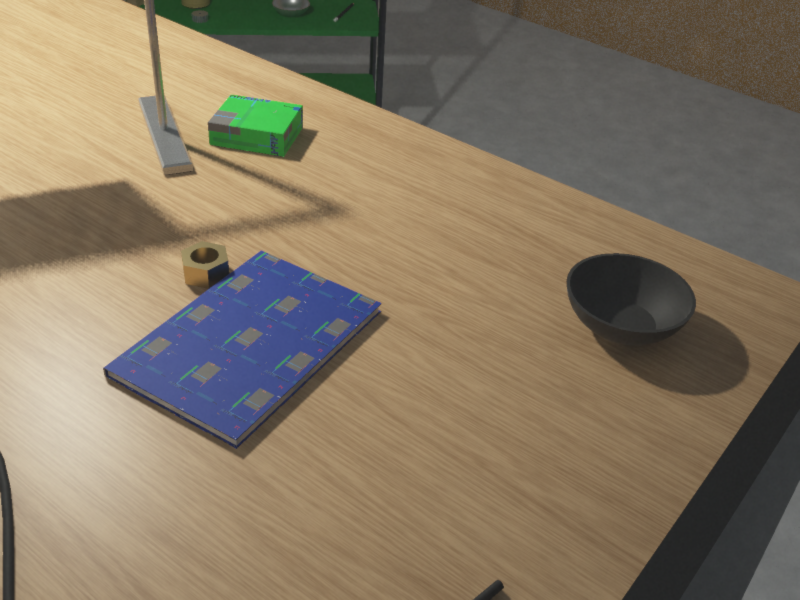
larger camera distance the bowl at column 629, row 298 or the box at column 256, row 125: box
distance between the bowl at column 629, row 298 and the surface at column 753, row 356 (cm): 11
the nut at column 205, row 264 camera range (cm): 80
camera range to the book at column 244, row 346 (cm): 74
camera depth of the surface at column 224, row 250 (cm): 82
